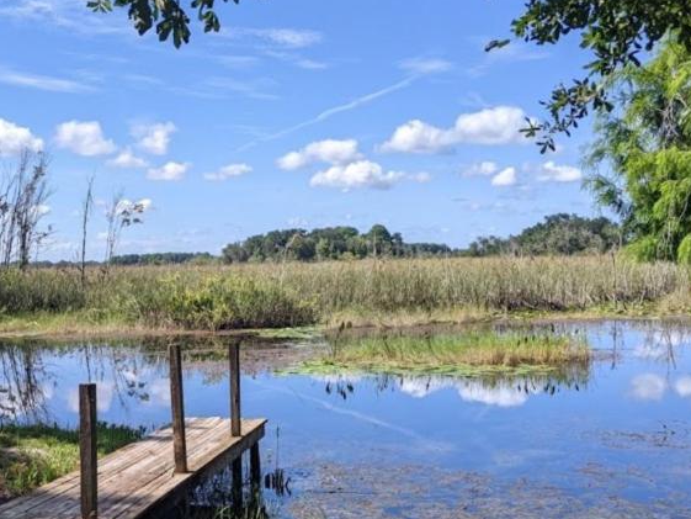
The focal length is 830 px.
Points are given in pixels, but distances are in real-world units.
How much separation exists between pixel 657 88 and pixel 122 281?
16.5 metres

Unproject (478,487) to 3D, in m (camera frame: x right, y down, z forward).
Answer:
(1.28, 2.23, 8.17)

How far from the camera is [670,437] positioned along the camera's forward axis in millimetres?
10498

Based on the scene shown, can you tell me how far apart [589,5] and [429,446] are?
21.8 ft

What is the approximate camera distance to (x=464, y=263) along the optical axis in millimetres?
28171

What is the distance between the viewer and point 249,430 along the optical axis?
8.86m

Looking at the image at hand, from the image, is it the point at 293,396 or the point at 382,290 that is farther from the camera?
the point at 382,290

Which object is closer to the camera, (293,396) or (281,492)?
(281,492)

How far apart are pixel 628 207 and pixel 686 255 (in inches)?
196

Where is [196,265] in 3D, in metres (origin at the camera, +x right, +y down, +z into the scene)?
(-5.48, 0.24, 29.96)

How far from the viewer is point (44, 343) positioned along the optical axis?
66.7 feet

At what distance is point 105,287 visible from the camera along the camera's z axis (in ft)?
82.6

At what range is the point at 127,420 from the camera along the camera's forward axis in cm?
1130

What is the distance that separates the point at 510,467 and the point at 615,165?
10602mm

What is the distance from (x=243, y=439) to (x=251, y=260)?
83.4 ft

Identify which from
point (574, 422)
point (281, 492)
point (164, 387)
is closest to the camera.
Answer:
point (281, 492)

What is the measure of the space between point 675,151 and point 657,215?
1.40 meters

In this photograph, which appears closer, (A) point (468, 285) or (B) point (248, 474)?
(B) point (248, 474)

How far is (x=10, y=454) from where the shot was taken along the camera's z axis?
7.79 meters

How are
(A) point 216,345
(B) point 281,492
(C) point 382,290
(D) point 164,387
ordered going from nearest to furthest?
(B) point 281,492, (D) point 164,387, (A) point 216,345, (C) point 382,290

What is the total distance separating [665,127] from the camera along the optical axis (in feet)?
47.0

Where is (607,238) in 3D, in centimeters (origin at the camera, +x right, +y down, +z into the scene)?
(1482, -110, 4957)

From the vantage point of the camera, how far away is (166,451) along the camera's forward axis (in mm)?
7847
